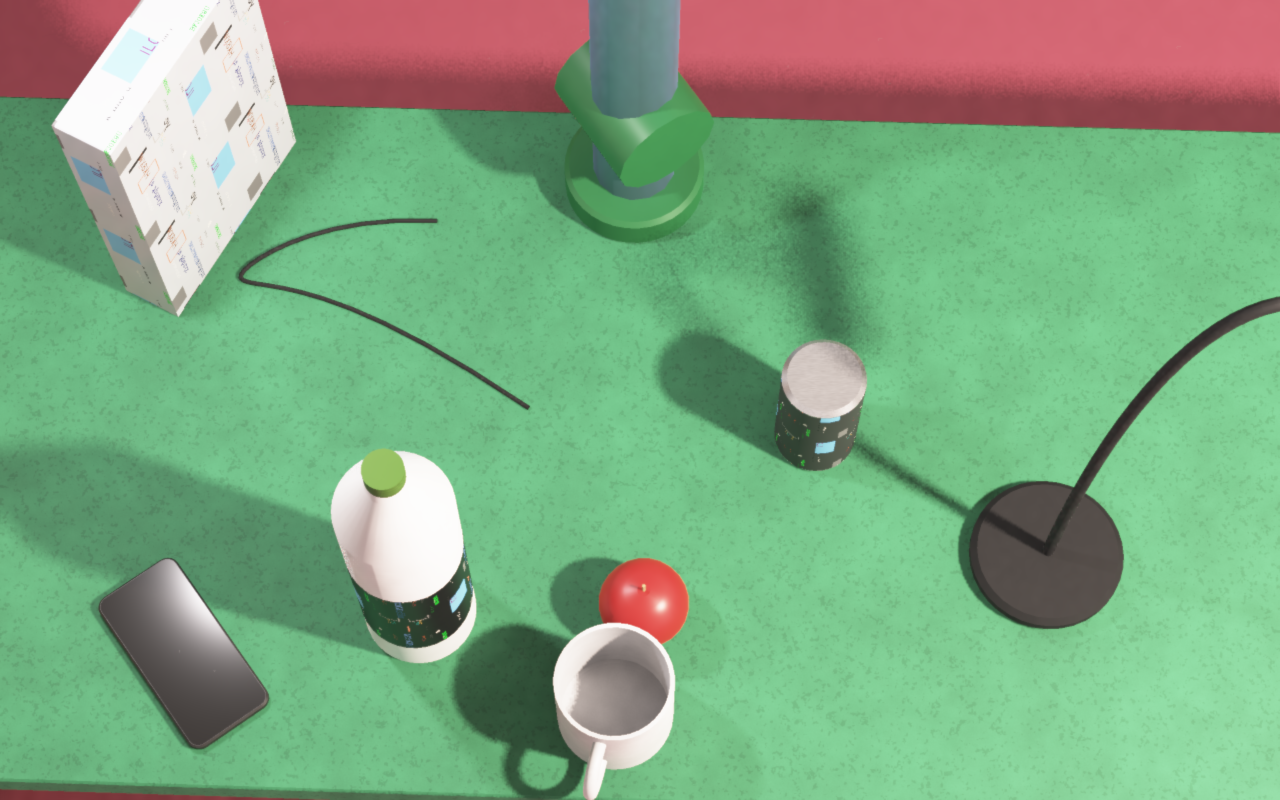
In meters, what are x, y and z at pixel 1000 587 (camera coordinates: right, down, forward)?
(0.284, 0.148, 1.940)

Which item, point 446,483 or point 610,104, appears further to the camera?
point 610,104

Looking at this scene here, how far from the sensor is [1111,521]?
196.4cm

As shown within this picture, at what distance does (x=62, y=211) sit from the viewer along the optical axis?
2.088 metres

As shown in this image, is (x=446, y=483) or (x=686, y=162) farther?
(x=686, y=162)

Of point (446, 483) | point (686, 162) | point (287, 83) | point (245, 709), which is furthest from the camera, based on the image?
point (287, 83)

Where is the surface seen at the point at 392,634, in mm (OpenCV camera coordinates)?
(-188, 179, 1873)

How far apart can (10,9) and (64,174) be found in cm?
94.7

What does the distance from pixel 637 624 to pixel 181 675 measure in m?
0.361

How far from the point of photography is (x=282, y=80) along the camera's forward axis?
2929mm

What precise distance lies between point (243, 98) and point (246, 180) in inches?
4.07

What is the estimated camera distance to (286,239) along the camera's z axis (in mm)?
2078

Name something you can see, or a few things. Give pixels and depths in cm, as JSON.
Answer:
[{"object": "bottle", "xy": [405, 554], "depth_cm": 171.4}, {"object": "phone", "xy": [183, 653], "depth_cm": 193.0}]

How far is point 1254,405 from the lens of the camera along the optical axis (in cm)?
201.9

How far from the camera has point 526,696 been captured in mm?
1925

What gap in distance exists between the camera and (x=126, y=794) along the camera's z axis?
2.597m

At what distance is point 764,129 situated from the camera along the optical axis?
2118 millimetres

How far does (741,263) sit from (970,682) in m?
0.404
